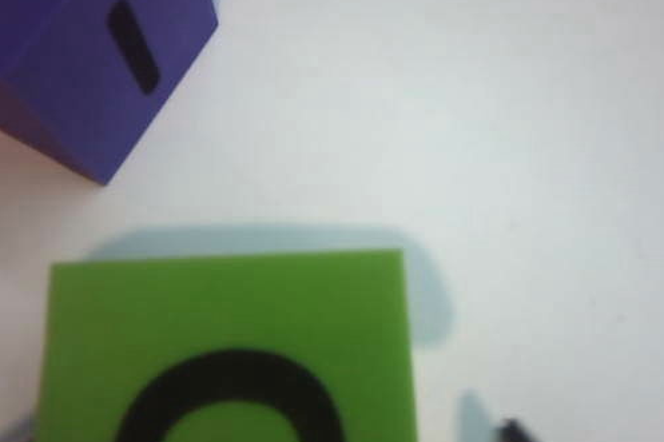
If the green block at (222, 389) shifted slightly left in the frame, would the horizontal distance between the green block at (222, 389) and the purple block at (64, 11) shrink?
Yes.
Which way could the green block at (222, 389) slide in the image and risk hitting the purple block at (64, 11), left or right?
Left.
